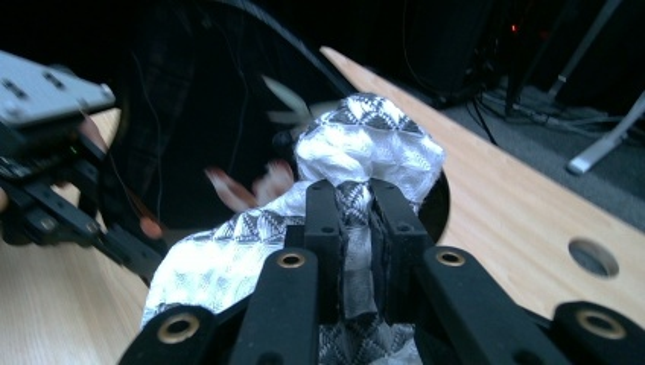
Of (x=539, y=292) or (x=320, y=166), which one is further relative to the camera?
(x=539, y=292)

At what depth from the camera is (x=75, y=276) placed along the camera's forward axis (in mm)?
297

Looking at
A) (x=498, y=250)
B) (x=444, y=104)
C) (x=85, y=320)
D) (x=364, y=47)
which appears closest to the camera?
(x=85, y=320)

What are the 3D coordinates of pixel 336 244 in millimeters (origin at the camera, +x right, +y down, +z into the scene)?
(3, 14, 74)

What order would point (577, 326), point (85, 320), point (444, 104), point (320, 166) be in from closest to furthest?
point (577, 326), point (320, 166), point (85, 320), point (444, 104)

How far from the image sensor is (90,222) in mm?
209

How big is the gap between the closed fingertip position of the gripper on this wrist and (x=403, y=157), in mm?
24

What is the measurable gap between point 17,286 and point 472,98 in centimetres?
185.7

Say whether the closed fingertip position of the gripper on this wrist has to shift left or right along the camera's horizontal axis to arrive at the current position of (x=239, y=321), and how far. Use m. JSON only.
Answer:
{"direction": "left", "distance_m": 0.024}

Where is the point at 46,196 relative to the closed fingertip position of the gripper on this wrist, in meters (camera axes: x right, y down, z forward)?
(-0.182, 0.003, 0.094)

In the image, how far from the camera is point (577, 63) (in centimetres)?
167.7

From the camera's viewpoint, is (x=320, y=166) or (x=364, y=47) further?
(x=364, y=47)

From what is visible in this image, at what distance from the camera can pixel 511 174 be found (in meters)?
0.443

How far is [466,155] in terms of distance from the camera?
0.460m

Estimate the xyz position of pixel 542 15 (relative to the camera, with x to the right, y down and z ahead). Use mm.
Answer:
(939, -708, 1397)

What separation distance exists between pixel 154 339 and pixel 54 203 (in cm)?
20.9

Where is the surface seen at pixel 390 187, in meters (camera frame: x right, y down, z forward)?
(0.020, 0.002, 0.096)

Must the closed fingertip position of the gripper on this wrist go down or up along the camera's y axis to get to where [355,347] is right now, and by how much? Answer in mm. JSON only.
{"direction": "down", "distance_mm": 36}

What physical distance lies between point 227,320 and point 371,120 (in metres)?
0.084

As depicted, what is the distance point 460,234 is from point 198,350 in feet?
1.180

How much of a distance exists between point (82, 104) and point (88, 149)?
0.040 meters

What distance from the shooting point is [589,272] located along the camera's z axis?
34.4 centimetres

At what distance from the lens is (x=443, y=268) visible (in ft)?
0.212

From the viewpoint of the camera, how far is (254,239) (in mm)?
99

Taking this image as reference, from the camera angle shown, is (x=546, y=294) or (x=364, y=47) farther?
(x=364, y=47)

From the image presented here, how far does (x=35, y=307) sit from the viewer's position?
0.276 m

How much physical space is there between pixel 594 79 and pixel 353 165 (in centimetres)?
215.2
